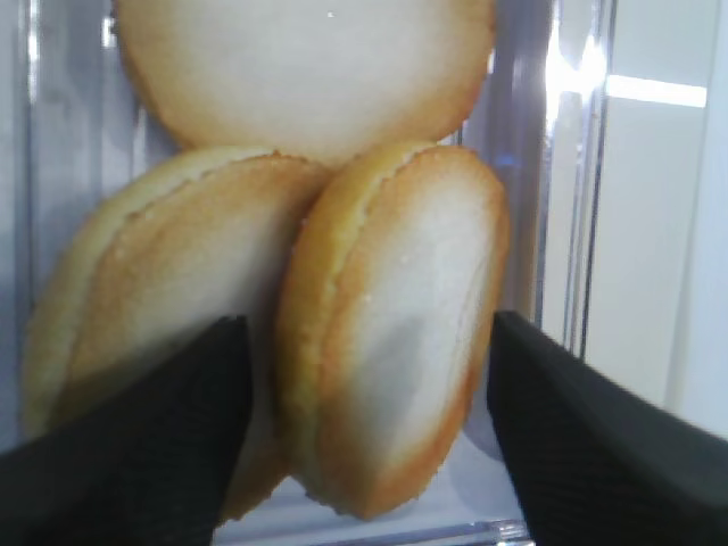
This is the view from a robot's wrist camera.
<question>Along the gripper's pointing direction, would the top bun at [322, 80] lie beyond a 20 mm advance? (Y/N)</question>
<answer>Y</answer>
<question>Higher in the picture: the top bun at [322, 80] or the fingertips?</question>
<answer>the top bun at [322, 80]</answer>
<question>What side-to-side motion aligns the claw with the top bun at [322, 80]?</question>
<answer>left: 11 mm</answer>
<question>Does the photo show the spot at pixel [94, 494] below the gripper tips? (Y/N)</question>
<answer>Y</answer>
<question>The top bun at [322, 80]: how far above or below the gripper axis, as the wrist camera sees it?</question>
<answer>up: 58 mm</answer>
